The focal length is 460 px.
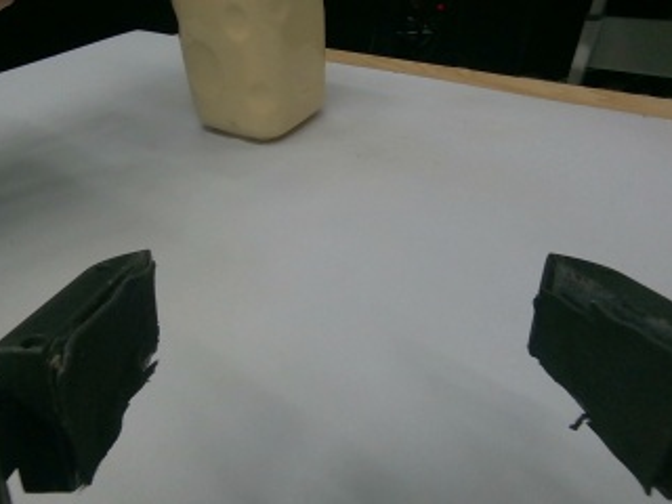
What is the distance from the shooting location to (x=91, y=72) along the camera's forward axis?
0.472 metres

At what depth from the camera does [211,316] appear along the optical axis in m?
0.199

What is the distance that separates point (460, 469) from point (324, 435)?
0.147ft

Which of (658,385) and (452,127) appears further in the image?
(452,127)

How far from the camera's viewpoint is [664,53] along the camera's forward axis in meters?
1.383

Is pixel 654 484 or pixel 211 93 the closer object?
pixel 654 484

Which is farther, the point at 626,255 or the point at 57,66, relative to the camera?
the point at 57,66

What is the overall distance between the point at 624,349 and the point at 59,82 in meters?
0.539

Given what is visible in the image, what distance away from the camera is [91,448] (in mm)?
66

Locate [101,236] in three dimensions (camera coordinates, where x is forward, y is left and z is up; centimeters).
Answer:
(24.5, 13.1, 0.9)

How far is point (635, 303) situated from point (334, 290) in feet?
0.468

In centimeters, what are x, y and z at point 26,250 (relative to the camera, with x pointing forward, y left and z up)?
(23.7, 17.1, 0.1)

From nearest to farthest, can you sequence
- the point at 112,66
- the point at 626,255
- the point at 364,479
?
the point at 364,479 → the point at 626,255 → the point at 112,66

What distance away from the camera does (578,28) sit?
1457mm

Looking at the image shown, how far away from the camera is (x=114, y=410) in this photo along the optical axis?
0.073m

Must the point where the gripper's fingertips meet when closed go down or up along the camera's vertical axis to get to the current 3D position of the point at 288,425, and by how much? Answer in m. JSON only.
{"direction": "down", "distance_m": 0.054}

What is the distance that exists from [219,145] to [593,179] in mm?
242

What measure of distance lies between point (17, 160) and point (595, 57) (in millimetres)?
1642

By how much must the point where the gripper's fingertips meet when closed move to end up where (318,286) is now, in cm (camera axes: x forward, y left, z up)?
(10.0, 0.8, -1.0)

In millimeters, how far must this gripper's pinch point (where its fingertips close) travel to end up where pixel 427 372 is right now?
82

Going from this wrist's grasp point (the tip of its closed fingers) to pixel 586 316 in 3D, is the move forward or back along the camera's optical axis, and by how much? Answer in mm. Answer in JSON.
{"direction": "back", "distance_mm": 30}

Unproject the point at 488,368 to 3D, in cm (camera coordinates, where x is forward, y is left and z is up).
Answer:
(17.8, -5.7, -4.4)

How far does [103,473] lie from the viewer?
145mm

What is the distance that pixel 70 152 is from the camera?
1.073 ft

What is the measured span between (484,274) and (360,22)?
4.931ft

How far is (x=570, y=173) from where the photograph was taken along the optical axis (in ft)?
0.939

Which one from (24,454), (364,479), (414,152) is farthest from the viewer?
(414,152)
